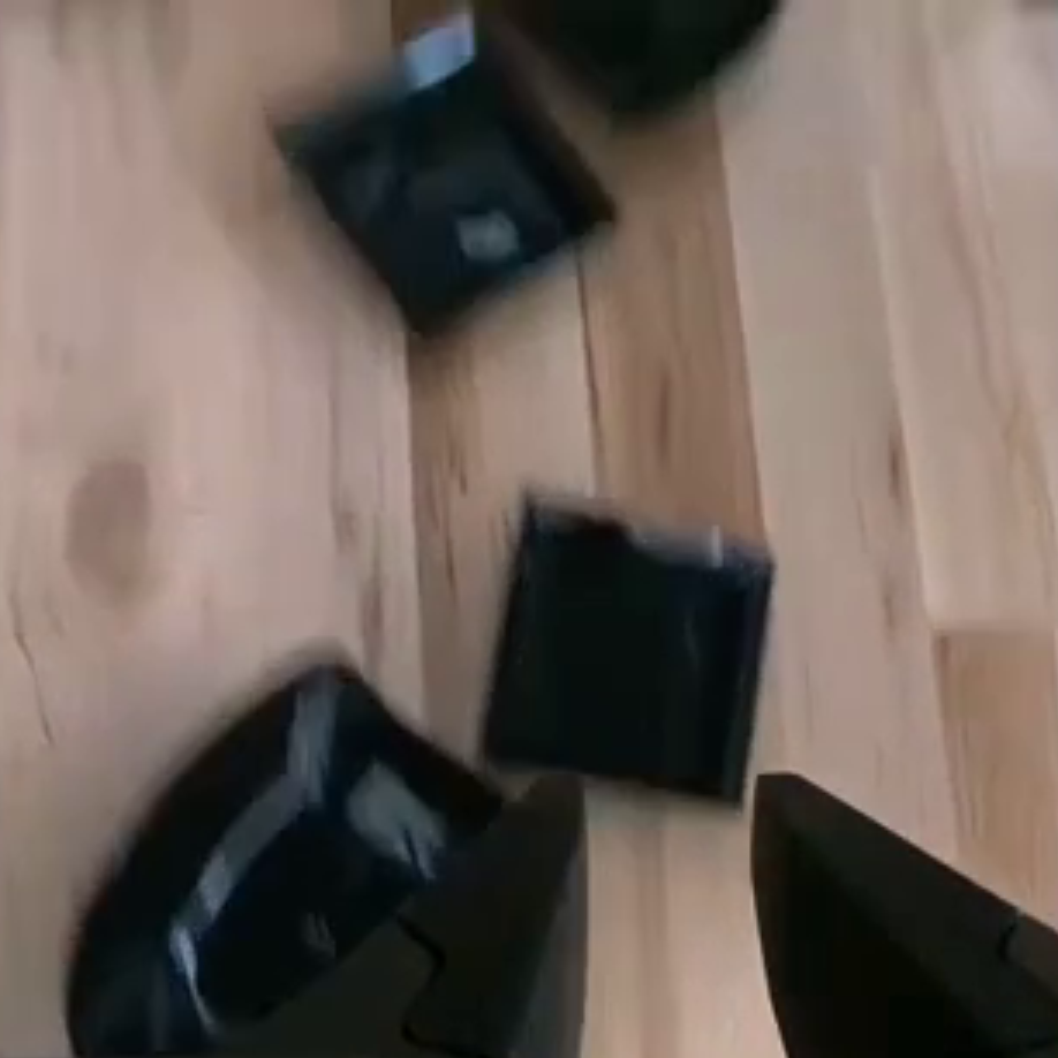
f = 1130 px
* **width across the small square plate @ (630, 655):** 60 millimeters
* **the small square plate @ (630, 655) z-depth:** 253 millimeters
